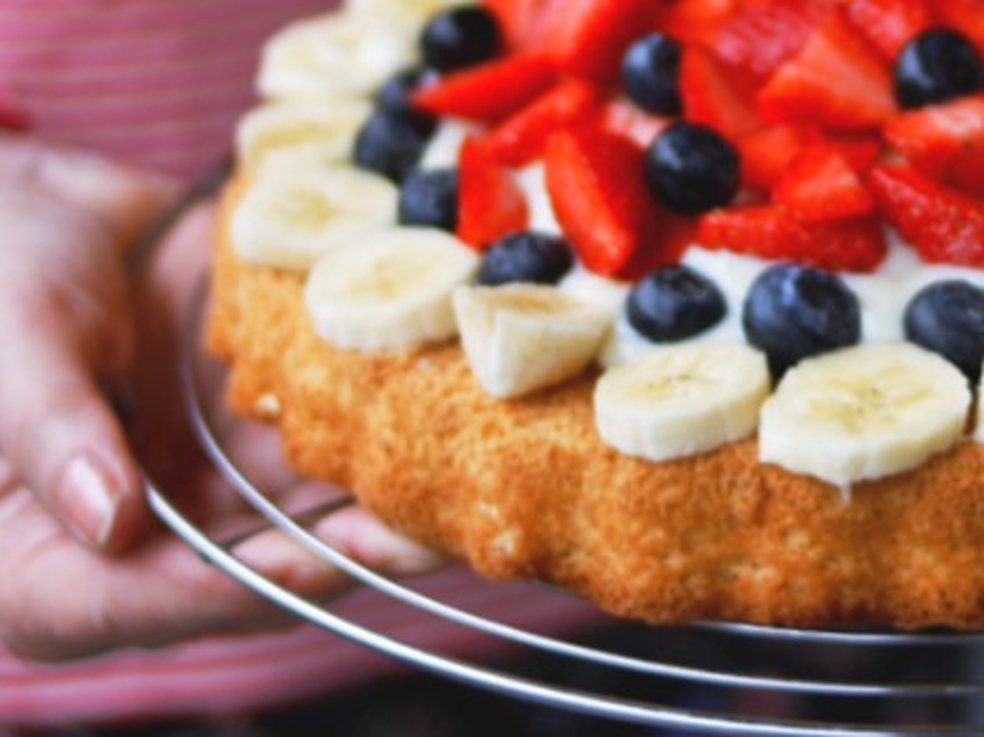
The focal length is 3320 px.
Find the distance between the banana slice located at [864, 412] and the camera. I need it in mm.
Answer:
548
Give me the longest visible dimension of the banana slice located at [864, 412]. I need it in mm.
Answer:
36
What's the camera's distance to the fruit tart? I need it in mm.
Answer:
578
